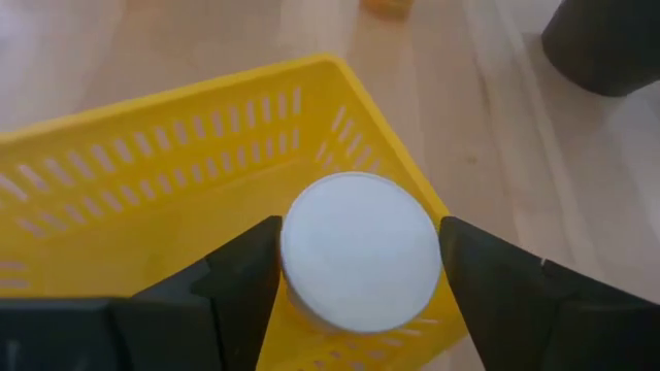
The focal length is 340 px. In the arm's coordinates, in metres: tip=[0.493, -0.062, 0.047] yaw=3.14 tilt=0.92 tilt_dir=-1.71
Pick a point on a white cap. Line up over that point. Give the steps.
White cap: at (363, 264)
Where the gripper would land: (360, 241)
Offset right in the image ≈ -0.004 m
Offset up in the image ≈ -0.012 m
Image right, in the arm's axes = (cos(yaw), sin(yaw)) = (cos(3.14), sin(3.14)) = (-1.000, 0.002)
Image up, in the arm's axes = (-sin(yaw), cos(yaw)) = (-0.002, -1.000)
Move = offset right × image right + offset up × image up = -0.004 × (-1.000, 0.002) + (-0.012) × (-0.002, -1.000) = (0.004, 0.012) m
New position = tip + move = (0.493, -0.062) + (0.004, 0.012) = (0.497, -0.050) m
Distance to move = √(0.004² + 0.012²) = 0.013 m
Lined up before the move (within 0.02 m)? 0.013 < 0.02, so yes
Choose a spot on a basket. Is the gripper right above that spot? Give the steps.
Basket: at (145, 176)
Where the gripper would land: (360, 241)
Offset right in the image ≈ -0.081 m
Offset up in the image ≈ 0.032 m
Image right, in the arm's axes = (cos(yaw), sin(yaw)) = (cos(3.14), sin(3.14)) = (-1.000, 0.002)
Image up, in the arm's axes = (-sin(yaw), cos(yaw)) = (-0.002, -1.000)
Move = offset right × image right + offset up × image up = -0.081 × (-1.000, 0.002) + 0.032 × (-0.002, -1.000) = (0.081, -0.032) m
New position = tip + move = (0.493, -0.062) + (0.081, -0.032) = (0.574, -0.094) m
Distance to move = √(0.081² + (-0.032)²) = 0.087 m
Lined up (within 0.02 m)? 0.087 ≥ 0.02, so no
